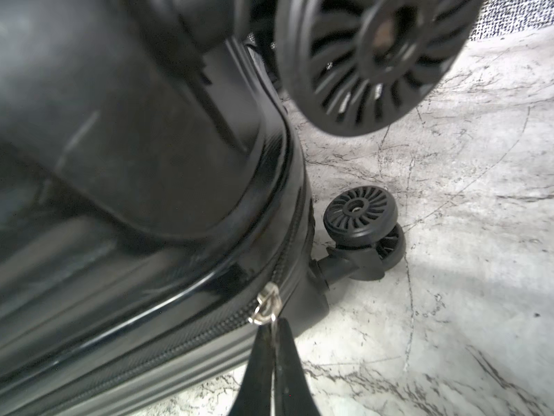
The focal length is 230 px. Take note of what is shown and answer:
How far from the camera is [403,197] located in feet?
0.690

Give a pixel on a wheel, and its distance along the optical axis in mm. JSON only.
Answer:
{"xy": [360, 216], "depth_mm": 155}

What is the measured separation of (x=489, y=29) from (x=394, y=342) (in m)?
0.357

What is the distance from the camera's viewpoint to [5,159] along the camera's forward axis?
0.045m

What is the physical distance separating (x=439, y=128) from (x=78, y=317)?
300 millimetres

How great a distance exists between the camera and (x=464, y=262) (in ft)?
0.541

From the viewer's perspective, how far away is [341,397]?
154 mm

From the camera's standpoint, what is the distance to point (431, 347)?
148 millimetres

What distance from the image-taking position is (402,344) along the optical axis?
0.155 m

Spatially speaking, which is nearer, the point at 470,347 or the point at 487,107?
the point at 470,347

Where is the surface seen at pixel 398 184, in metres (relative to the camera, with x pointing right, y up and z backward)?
(0.114, 0.021, -0.220)

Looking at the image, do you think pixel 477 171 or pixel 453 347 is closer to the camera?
pixel 453 347

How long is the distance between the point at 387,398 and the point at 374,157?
194 mm

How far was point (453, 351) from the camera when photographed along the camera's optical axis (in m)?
0.143

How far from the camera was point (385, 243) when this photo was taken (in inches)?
6.77

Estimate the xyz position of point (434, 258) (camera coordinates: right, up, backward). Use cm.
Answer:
(11.6, -3.4, -17.4)

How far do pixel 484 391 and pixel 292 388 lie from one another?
136 mm

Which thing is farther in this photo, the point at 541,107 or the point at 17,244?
the point at 541,107
